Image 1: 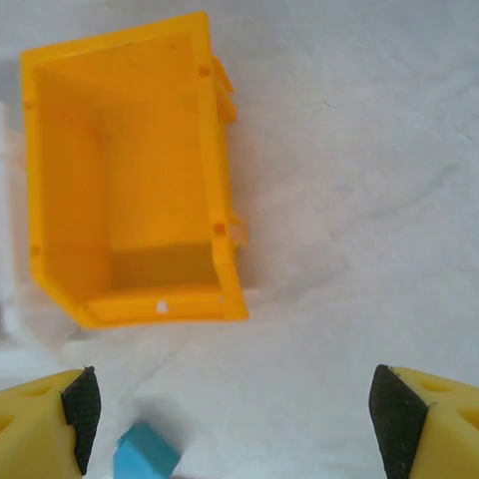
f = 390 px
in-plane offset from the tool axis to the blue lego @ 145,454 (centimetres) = 5.8 to the left and 17.4 down
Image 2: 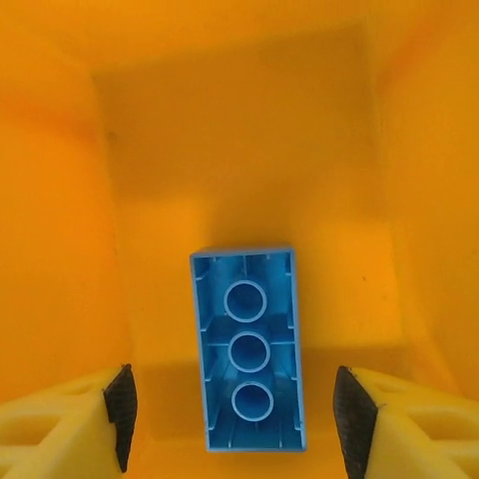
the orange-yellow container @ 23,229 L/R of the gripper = left
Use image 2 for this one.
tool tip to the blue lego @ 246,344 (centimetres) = 3.2
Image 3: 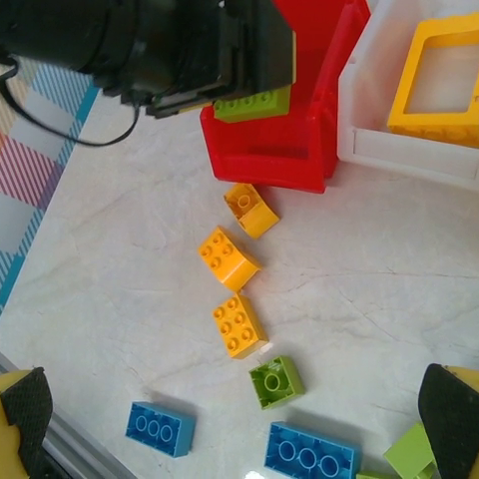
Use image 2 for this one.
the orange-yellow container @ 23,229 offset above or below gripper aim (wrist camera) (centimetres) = 2.7 up
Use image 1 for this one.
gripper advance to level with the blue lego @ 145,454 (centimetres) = 10.5
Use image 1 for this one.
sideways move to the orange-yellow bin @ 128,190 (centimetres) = 7.8 to the left
